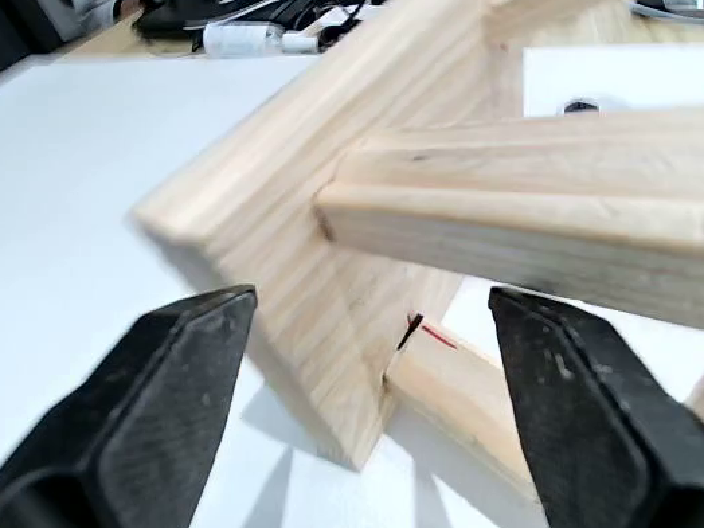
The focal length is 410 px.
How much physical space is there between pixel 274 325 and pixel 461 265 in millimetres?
54

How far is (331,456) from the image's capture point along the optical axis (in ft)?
0.61

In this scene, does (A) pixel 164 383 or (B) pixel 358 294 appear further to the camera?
(B) pixel 358 294

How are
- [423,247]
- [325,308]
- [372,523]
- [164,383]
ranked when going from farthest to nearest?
[372,523] > [325,308] > [423,247] > [164,383]

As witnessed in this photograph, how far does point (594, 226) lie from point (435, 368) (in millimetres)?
116

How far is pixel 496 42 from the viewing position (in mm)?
186

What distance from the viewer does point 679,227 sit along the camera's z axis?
5.9cm

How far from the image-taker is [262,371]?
14.0 centimetres

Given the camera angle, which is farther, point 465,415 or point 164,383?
point 465,415

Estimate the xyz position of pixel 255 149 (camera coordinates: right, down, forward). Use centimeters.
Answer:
(-2.4, -2.9, 10.4)

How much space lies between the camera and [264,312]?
0.364ft

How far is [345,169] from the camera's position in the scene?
0.12 metres

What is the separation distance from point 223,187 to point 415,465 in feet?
0.49

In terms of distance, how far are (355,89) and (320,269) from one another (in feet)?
0.18

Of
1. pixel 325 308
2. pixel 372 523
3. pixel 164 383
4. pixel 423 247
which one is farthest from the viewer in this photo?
pixel 372 523

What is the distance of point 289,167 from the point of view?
4.18 inches

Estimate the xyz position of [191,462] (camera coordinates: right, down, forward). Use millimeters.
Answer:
(-28, 35, 72)

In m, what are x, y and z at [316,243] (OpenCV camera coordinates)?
(-0.010, -0.006, 0.119)

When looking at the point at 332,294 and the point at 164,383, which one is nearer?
the point at 164,383

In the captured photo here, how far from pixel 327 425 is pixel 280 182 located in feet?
0.32

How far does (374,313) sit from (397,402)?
2.50 inches

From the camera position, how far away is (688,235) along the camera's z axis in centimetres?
5.8

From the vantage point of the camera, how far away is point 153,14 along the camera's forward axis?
0.65 metres
